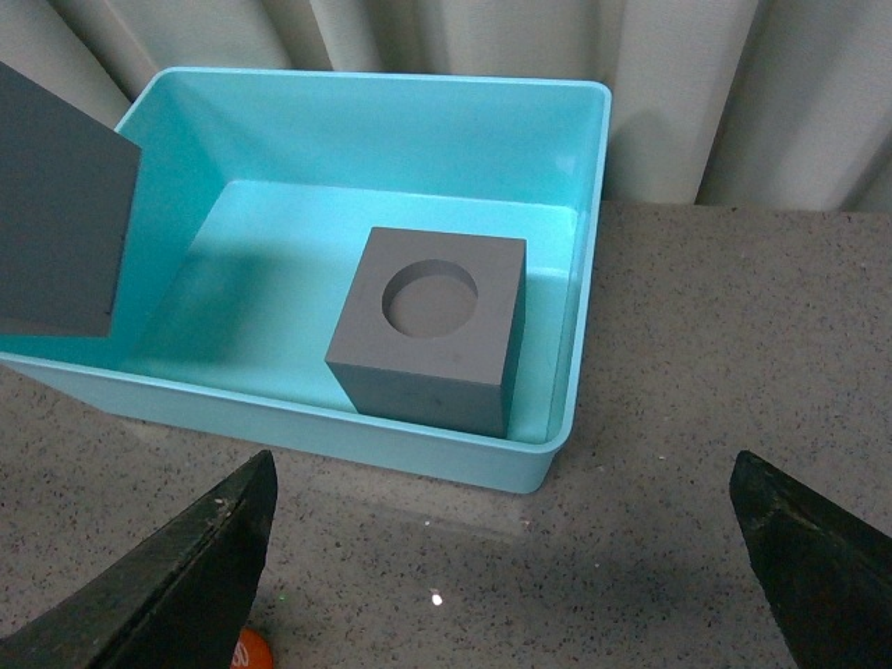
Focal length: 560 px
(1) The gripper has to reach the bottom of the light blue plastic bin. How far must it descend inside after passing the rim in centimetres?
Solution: 10 cm
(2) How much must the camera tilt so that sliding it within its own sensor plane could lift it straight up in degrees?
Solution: 57°
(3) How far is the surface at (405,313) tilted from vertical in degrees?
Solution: 86°
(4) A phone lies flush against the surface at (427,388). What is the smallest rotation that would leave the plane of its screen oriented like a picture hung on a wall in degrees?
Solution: 1°
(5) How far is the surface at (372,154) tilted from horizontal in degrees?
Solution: 87°
